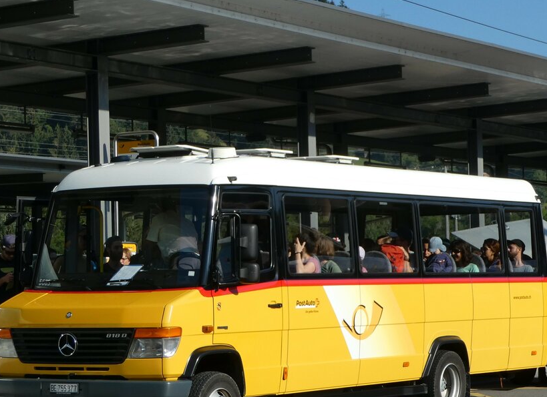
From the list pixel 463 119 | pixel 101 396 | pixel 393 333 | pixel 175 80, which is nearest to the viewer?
pixel 101 396

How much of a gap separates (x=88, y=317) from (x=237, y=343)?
4.54 ft

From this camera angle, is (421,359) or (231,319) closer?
(231,319)

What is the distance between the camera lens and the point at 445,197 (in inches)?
551

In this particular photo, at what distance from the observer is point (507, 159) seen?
3992 cm

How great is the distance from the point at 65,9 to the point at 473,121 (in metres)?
15.7

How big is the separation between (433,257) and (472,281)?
2.38ft

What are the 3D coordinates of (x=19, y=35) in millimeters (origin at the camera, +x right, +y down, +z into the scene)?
(-4150, -2660, 19277)

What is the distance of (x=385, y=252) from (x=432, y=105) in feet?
51.9

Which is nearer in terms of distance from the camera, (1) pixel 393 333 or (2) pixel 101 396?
(2) pixel 101 396

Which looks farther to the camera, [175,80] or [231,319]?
[175,80]

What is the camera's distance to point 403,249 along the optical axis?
13256 millimetres

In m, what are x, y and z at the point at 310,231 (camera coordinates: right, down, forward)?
(0.39, 0.34, 12.09)

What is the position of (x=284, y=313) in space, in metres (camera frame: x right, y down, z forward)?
(0.11, 1.13, 11.41)

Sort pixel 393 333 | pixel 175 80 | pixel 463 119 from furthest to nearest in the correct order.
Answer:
pixel 463 119 > pixel 175 80 > pixel 393 333

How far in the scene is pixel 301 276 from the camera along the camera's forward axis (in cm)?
1171

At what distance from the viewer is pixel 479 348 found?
1408 cm

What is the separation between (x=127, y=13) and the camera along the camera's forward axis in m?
17.9

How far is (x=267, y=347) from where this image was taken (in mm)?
11207

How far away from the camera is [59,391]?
10495mm

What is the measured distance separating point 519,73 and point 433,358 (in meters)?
12.7

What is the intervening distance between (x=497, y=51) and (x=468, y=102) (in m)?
5.53

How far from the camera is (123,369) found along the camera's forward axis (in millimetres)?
10317
